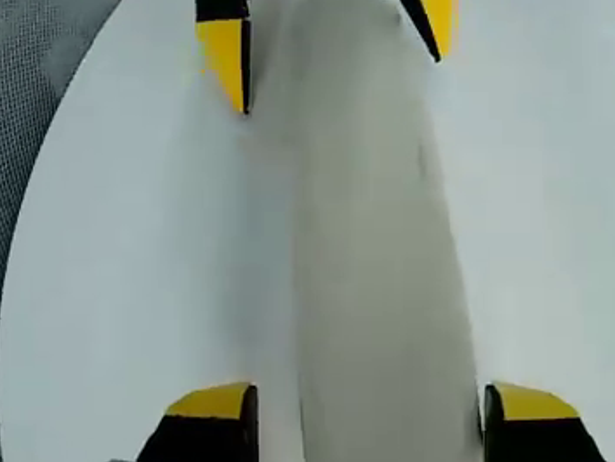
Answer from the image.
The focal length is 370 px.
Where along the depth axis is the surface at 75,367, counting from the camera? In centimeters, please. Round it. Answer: Estimated at 14 centimeters.
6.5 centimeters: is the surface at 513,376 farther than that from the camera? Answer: Yes.
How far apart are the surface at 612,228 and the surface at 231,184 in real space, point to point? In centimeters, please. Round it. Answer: 19 centimeters or so.
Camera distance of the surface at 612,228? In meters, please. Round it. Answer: The camera is 0.14 meters from the surface at 612,228.
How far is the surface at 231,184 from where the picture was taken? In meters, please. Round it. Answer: Looks like 0.16 meters.
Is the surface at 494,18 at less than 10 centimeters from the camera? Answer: No.
